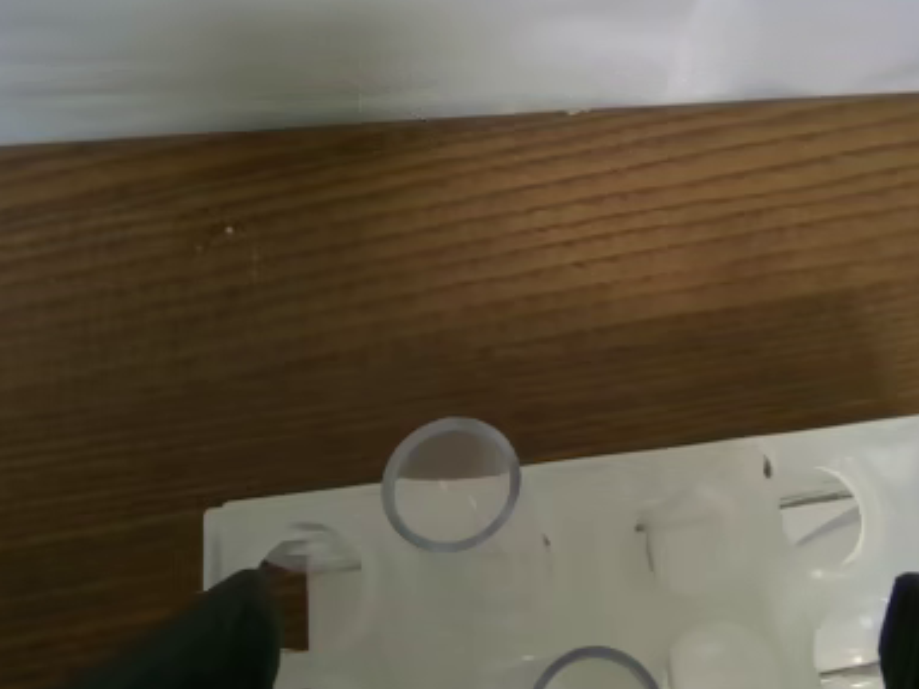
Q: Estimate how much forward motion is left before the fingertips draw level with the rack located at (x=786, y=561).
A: 2.9 centimeters
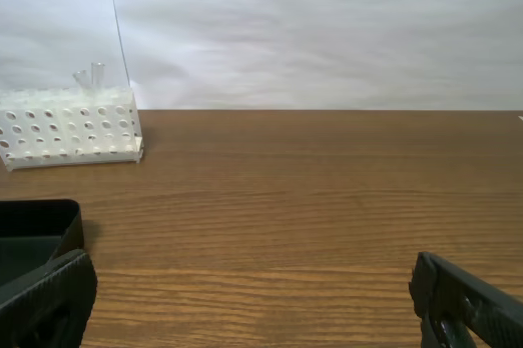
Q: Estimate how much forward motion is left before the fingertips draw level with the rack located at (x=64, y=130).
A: 33.4 centimeters
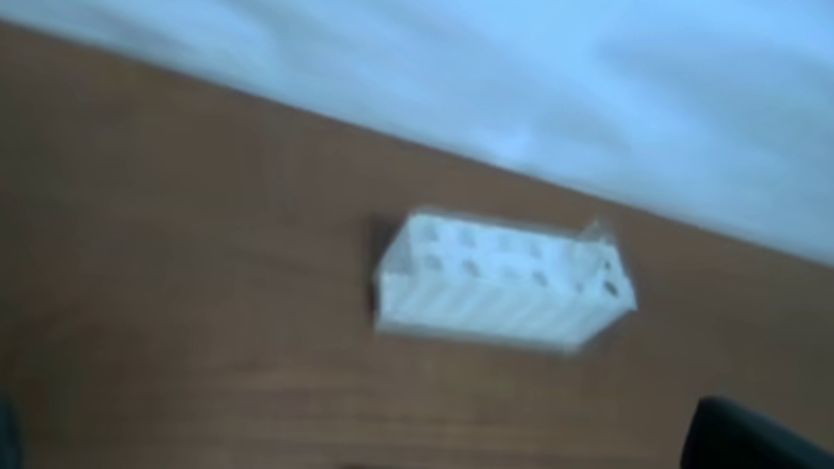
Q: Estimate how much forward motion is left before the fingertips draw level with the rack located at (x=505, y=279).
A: 35.5 centimeters
